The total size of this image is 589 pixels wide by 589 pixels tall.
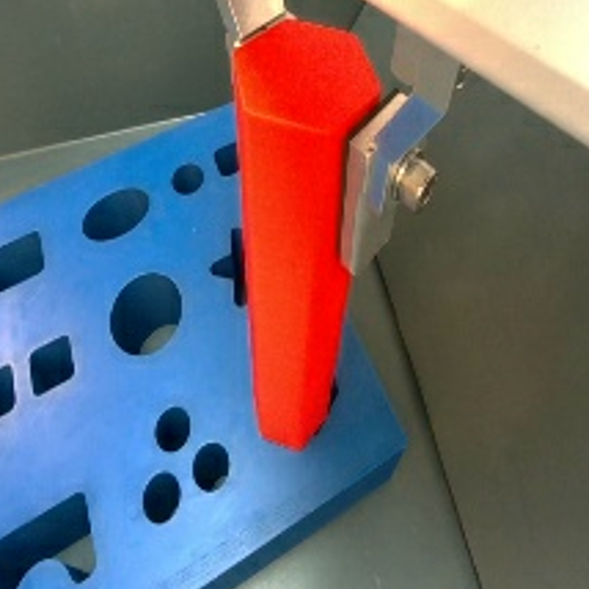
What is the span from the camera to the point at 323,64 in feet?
0.387

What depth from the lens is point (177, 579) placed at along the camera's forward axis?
199mm

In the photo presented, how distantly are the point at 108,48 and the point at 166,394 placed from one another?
24.5cm

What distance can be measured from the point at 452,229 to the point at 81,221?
0.805ft

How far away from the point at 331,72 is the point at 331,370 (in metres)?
0.100

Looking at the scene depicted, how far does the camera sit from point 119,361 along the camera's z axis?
0.244 meters

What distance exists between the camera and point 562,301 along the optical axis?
220 mm

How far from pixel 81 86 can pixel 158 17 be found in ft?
0.272

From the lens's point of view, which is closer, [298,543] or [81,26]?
[298,543]

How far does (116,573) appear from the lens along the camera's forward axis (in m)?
0.201

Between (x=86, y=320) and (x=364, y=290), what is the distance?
0.187m

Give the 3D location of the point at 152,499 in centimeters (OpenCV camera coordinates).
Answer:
(-7.2, 7.9, 22.1)

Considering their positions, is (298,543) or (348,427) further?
(298,543)

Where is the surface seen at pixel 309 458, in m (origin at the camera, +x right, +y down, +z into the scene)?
(0.008, 0.063, 0.220)

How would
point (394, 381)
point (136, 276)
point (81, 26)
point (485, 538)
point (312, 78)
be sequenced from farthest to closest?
point (81, 26)
point (394, 381)
point (136, 276)
point (485, 538)
point (312, 78)

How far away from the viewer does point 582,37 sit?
62mm

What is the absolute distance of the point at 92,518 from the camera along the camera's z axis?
0.210 metres

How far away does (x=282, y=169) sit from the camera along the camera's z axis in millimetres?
115

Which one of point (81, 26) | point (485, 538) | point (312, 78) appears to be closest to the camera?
point (312, 78)

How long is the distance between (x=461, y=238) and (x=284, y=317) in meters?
0.162

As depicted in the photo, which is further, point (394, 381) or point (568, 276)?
point (394, 381)

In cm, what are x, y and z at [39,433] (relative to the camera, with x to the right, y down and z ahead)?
(-13.5, 5.5, 22.8)

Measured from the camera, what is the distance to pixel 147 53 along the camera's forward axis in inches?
14.30
